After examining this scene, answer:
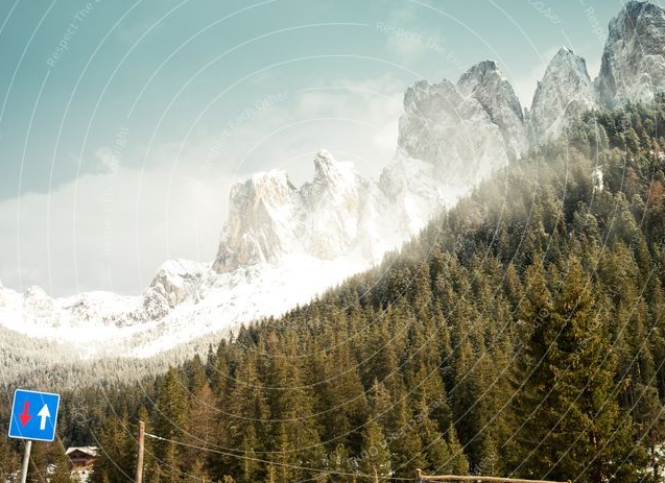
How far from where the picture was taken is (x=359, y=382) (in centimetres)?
6213

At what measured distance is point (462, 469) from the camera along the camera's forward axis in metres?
45.6

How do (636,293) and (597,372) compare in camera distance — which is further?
(636,293)

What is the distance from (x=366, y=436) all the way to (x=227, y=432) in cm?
1375

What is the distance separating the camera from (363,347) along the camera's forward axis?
75.0 meters

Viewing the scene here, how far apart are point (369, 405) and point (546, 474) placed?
32.4m

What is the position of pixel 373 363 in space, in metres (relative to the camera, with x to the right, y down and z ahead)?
(4.59, 13.85, 70.79)

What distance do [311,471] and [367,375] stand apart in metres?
21.5

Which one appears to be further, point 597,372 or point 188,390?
point 188,390

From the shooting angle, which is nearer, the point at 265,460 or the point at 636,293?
the point at 265,460

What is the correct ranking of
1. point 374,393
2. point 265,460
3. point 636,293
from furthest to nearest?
point 636,293 > point 374,393 > point 265,460

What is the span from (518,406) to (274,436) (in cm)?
2684

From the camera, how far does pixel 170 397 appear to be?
55818mm

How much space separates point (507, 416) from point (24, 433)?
4041cm

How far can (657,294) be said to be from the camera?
257ft

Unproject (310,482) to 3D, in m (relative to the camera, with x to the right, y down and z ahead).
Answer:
(-1.72, 18.88, 48.75)

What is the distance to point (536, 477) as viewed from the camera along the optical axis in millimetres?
28075

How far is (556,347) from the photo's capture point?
91.8ft

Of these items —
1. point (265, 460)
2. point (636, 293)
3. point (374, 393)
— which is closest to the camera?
point (265, 460)

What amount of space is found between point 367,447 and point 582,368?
2517 centimetres

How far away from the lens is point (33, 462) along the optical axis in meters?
64.9

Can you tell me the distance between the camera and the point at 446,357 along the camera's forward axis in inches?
2726

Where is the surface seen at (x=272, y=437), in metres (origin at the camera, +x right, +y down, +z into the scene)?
(-4.99, 16.45, 52.15)
